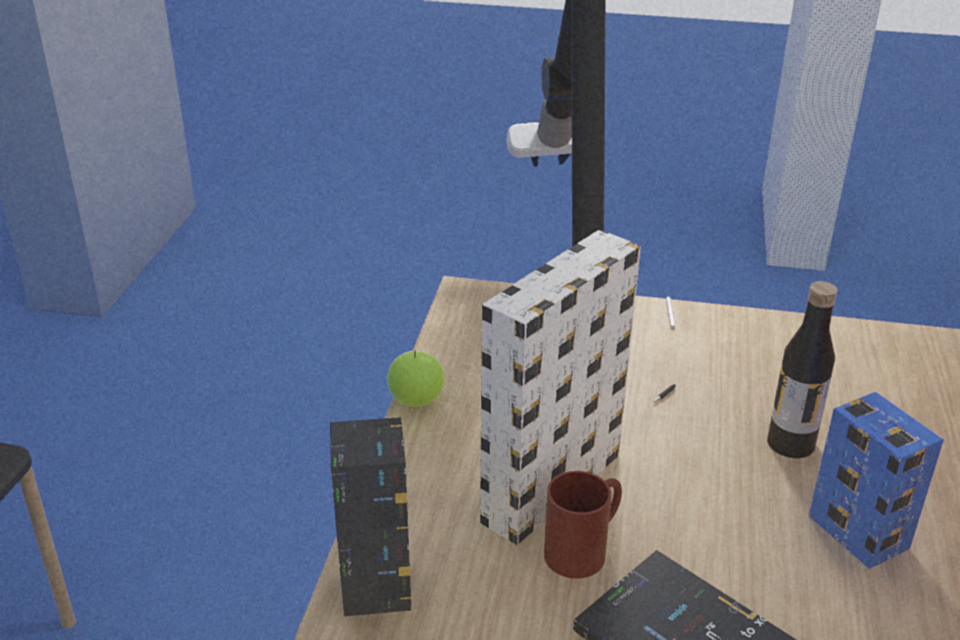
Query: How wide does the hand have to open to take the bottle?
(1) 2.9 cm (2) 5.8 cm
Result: 2
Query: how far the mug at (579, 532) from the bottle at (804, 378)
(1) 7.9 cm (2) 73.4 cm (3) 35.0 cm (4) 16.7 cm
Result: 3
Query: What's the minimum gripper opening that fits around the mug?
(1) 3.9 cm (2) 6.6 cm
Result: 2
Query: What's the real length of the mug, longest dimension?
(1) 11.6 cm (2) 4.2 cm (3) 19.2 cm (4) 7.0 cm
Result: 1
